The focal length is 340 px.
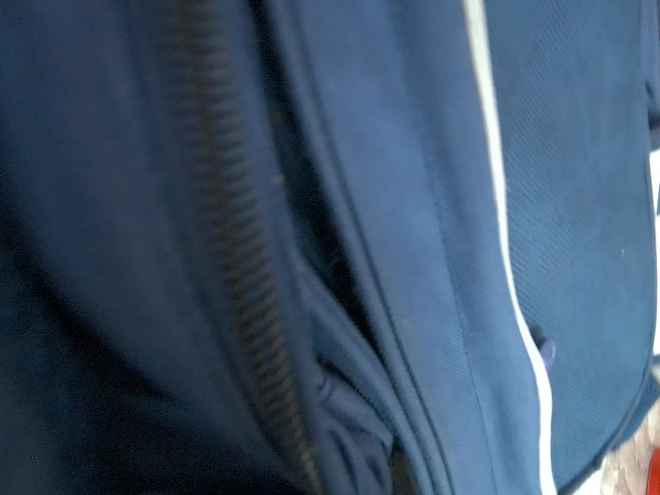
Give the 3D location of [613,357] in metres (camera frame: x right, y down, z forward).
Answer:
(0.133, 0.048, 0.138)

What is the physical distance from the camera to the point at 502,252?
0.078 m

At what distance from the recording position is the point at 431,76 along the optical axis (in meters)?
0.064

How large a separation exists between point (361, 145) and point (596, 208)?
4.32 inches

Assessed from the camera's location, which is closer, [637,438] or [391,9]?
[391,9]

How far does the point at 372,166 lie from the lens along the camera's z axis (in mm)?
63

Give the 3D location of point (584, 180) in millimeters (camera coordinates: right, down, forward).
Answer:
(89, -22, 108)

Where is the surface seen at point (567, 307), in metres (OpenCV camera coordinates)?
(0.090, 0.021, 0.114)

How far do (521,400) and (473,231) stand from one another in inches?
2.35

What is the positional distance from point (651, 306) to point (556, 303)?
91mm

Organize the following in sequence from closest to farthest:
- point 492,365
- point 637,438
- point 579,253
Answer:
point 492,365 < point 579,253 < point 637,438

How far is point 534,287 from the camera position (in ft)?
0.332

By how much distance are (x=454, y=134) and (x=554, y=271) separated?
0.232 ft

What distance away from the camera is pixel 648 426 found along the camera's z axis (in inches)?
16.68

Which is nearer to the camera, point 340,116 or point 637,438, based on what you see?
point 340,116

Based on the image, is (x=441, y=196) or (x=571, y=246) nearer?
(x=441, y=196)

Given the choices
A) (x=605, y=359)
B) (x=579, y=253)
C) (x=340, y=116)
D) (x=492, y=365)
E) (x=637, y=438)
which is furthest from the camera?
(x=637, y=438)

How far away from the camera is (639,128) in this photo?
12.5 cm

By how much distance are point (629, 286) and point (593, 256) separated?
43mm

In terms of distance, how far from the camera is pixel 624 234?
131mm

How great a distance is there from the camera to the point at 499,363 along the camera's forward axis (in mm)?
91

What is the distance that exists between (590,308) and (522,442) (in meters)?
0.060

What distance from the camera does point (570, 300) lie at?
0.114m
